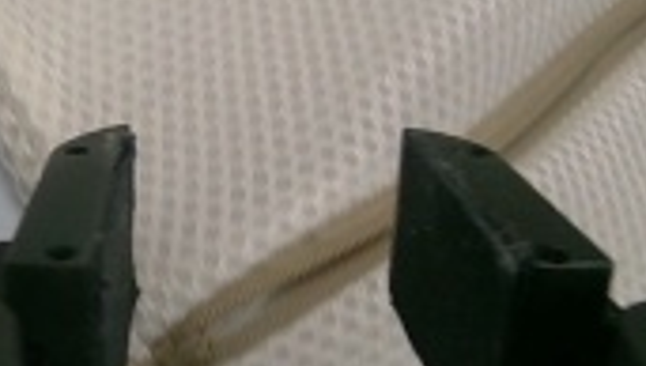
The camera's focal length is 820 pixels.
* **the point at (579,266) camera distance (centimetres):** 7.9
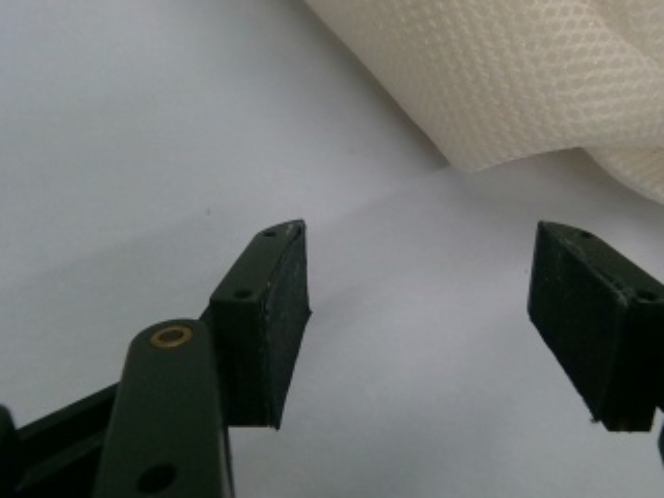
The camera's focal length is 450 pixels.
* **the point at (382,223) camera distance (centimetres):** 16.4
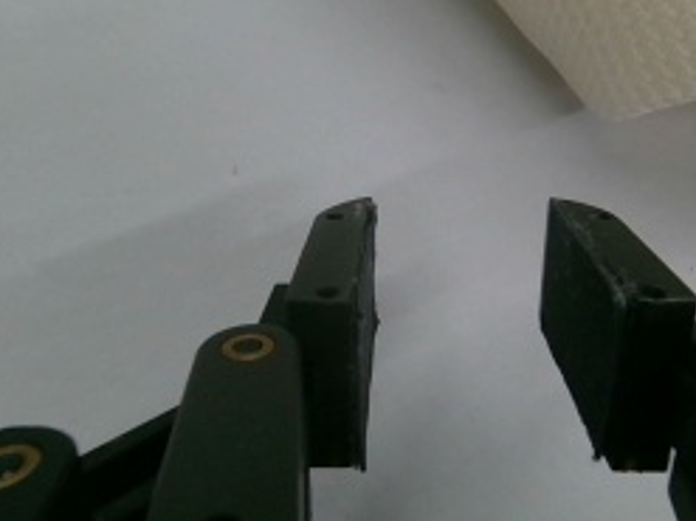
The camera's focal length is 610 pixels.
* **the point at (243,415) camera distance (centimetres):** 6.3
